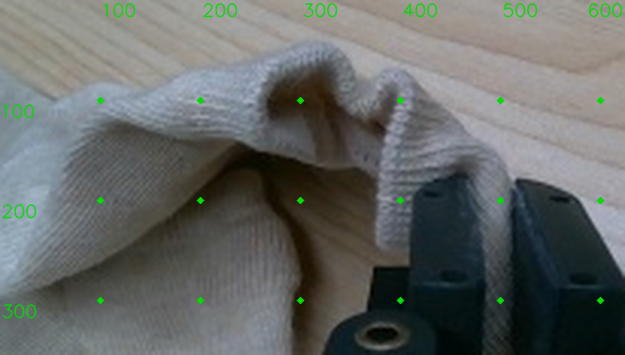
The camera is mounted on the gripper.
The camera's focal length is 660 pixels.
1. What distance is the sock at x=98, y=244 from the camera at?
Roughly 4.6 inches.
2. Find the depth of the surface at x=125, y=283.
Approximately 5.8 inches.
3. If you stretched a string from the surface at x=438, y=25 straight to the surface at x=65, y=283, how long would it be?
Just about 4.5 inches.
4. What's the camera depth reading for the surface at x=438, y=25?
Maybe 7.2 inches.
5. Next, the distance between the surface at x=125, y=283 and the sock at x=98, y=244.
My estimate is 1.3 inches.
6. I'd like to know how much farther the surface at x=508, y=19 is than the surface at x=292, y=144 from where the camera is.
2.6 inches more distance.
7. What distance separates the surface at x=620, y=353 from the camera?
It's roughly 2.6 inches from the lens.
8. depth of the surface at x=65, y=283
It's 6.0 inches away.
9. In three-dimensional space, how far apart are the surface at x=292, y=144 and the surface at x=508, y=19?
That's roughly 3.8 inches.
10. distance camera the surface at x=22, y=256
I'd estimate 4.2 inches.
